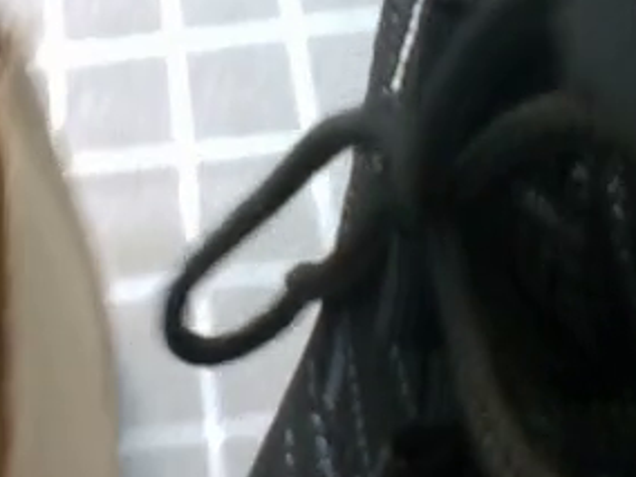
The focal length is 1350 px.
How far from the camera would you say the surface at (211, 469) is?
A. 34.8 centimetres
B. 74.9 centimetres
A.

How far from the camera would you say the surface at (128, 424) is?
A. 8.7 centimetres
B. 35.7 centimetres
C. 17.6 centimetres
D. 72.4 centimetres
B.

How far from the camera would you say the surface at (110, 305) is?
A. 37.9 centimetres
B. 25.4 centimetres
A.

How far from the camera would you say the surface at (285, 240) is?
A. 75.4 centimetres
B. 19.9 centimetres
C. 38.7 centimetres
C.

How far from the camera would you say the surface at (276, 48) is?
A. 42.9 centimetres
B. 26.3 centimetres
A.

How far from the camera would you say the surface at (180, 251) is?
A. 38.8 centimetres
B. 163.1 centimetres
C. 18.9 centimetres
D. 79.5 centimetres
A.

